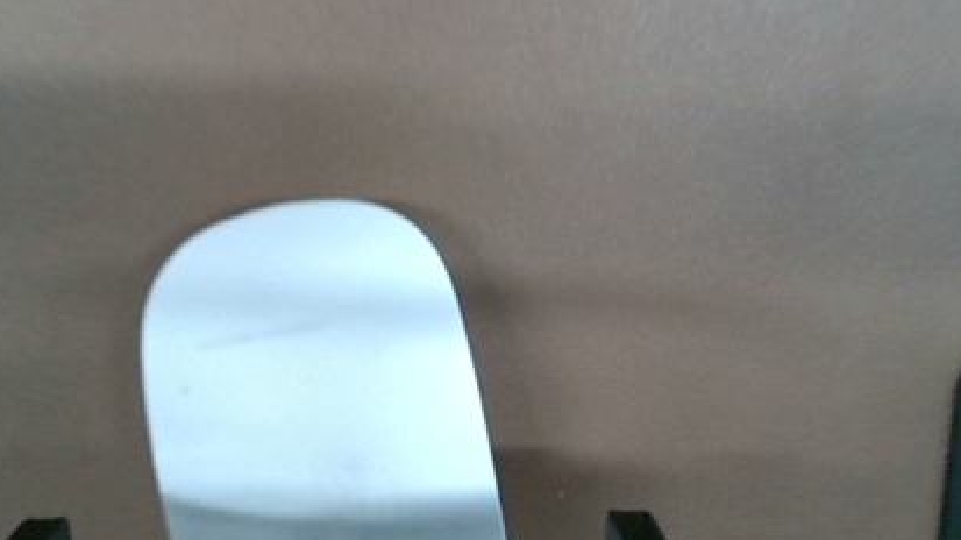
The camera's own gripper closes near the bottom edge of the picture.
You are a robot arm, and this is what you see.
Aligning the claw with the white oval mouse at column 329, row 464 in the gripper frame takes 0.2 cm to the left and 1.4 cm up.
